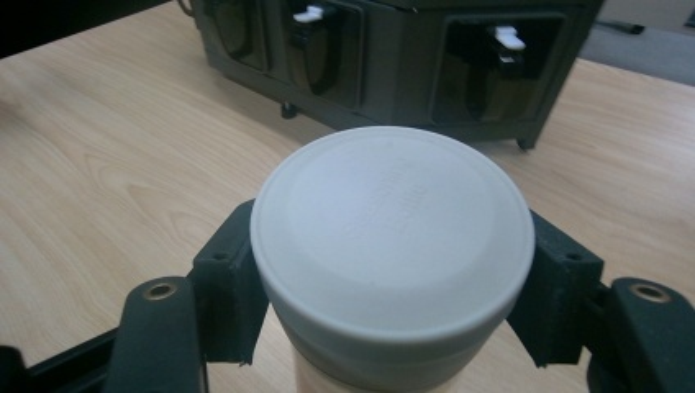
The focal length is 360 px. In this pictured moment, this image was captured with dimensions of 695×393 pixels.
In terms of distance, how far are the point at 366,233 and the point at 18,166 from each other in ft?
1.440

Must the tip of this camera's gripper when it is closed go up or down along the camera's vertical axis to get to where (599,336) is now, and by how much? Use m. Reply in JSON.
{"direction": "down", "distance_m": 0.020}

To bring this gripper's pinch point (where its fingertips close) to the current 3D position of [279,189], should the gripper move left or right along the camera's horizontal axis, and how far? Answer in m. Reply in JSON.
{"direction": "left", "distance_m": 0.024}

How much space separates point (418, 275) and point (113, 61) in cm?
61.9

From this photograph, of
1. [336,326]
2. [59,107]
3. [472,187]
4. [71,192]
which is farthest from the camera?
[59,107]

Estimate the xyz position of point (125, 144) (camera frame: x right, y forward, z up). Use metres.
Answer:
(-0.235, 0.376, 0.055)

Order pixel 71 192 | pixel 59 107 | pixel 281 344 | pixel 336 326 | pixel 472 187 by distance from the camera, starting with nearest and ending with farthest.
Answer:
pixel 336 326
pixel 472 187
pixel 281 344
pixel 71 192
pixel 59 107

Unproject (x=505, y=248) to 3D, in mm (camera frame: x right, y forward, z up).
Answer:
(32, 72, -10)

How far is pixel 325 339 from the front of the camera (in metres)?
0.064

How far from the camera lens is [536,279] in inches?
3.06

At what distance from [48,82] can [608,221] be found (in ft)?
2.240

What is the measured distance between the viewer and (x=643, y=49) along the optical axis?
1.919 meters

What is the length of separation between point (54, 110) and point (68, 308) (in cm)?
30.9

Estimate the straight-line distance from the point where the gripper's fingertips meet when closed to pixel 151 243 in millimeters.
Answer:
238

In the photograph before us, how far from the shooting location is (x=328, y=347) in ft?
0.213

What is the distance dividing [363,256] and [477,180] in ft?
0.111

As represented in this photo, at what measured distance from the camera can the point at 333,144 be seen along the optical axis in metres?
0.093

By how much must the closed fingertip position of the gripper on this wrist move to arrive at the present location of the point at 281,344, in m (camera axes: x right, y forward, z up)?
(-0.053, 0.125, -0.092)

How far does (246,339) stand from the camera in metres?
0.076

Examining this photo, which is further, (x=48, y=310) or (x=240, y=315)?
(x=48, y=310)

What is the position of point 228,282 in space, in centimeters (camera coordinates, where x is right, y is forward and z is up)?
(-2.4, 7.1, -1.7)

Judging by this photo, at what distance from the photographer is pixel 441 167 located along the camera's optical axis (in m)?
0.085

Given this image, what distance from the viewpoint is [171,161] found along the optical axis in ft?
1.159

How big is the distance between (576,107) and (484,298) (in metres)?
0.457

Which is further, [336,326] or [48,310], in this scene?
[48,310]

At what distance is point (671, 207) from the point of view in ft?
1.036
